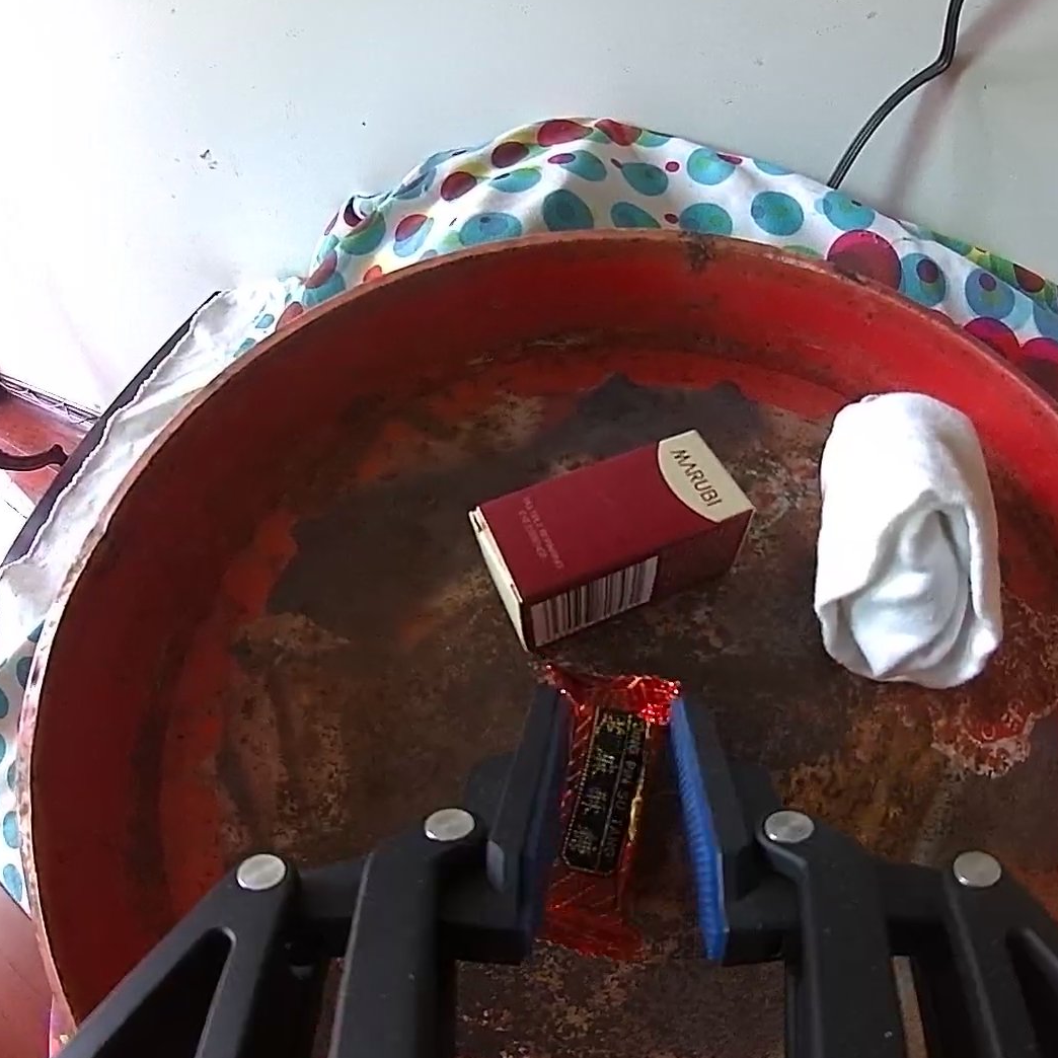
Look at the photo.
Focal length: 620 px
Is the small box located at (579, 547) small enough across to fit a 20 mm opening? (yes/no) No.
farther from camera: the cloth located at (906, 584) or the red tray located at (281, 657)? The red tray.
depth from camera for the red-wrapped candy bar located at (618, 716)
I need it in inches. 5.2 in.
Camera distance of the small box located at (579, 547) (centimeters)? 14.0 cm.
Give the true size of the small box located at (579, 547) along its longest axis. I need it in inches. 2.5 in.
